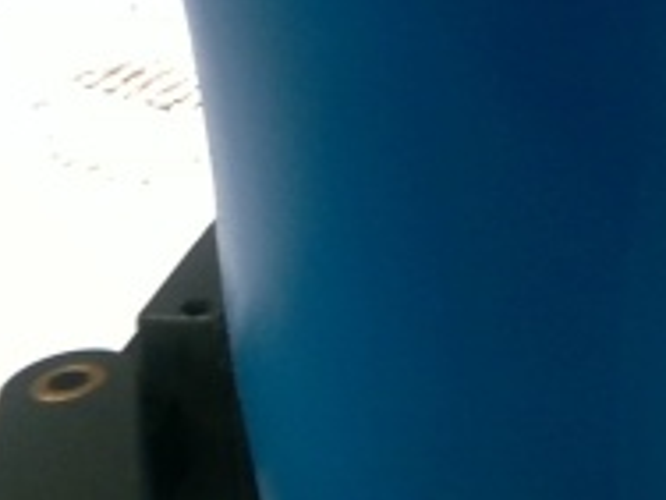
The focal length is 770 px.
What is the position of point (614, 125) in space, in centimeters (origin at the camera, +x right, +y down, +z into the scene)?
(1.7, -0.7, 4.4)

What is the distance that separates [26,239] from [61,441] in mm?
257

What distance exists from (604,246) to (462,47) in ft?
0.051

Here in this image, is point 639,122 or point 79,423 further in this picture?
point 79,423

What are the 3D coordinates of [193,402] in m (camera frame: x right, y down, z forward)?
(-0.014, 0.015, 0.083)

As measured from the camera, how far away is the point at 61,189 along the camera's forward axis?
0.333 metres

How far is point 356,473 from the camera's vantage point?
0.065m

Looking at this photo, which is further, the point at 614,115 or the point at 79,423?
the point at 79,423

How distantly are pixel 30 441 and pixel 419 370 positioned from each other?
0.035 metres

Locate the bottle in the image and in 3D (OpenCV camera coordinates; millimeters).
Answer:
(586,193), at (16, -4, 46)

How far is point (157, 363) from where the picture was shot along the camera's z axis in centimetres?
8.3

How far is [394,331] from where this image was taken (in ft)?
0.186

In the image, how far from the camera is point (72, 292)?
28.2 cm

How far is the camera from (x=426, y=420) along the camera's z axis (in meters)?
0.059

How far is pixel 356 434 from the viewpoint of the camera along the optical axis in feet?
0.208

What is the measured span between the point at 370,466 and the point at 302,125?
0.028 metres

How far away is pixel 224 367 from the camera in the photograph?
3.24 inches
